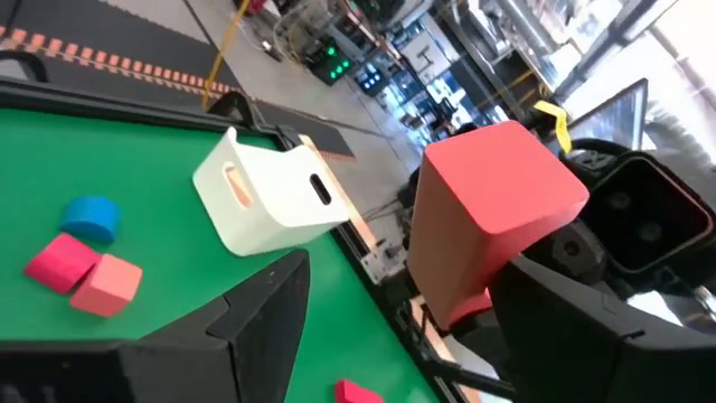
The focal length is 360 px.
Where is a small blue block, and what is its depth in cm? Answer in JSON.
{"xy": [91, 214], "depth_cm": 28.8}
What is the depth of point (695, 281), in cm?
15.8
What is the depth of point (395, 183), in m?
4.376
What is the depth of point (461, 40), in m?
4.535
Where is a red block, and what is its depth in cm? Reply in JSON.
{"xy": [500, 194], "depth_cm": 8.5}
